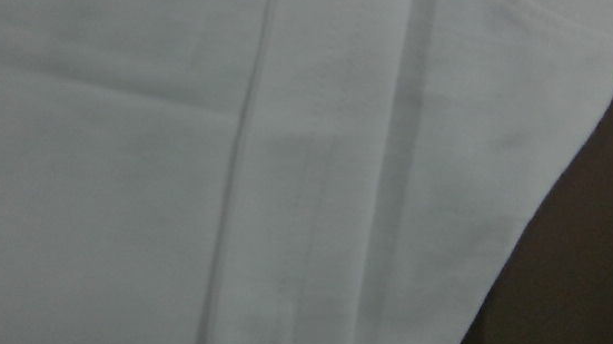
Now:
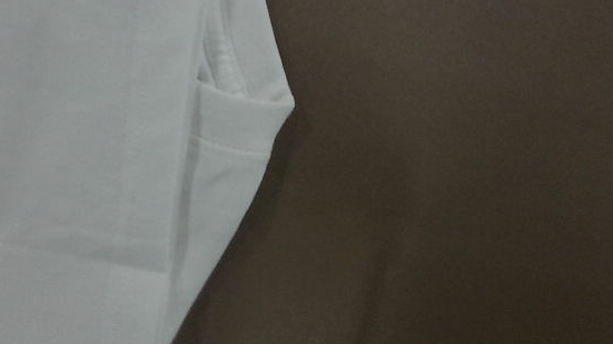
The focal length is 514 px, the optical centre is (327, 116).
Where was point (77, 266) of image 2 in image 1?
[410, 169]
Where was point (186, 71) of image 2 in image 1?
out of view
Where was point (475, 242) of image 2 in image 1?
out of view
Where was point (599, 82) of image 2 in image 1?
out of view
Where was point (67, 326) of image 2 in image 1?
[396, 243]
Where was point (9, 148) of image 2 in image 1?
[340, 13]
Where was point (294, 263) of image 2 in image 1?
out of view
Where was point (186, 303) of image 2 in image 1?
[527, 222]
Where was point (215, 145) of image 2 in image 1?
[571, 29]
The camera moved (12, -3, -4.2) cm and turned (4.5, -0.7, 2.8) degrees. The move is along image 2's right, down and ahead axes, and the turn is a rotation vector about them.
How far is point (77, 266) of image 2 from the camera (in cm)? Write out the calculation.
In image 1: (410, 169)
Lens distortion: small
With the camera's turn undone = (410, 169) rotated by (-4.5, 0.7, -2.8) degrees = (421, 206)
Parallax in x = 421 - 77 = 344 px
Pixels from centre = 421 - 327 = 94 px
Depth = (focal length · move right - pixels from centre · move ahead) / parallax = (514 · 12 - 94 · (-4.2)) / 344 = (6168 - (-394.8)) / 344 = 6562.8 / 344 = 19.1 cm
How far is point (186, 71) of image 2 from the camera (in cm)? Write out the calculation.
In image 1: out of view, so can't triangulate
Depth by eye ≈ 20.1 cm
